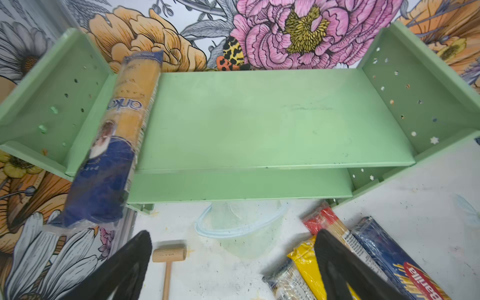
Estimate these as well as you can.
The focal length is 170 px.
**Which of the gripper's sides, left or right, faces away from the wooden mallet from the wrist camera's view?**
right

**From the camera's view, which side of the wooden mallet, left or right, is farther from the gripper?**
left

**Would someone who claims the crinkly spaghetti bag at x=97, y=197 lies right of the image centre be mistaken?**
yes

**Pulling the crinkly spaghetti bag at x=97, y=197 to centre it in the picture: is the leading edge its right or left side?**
right

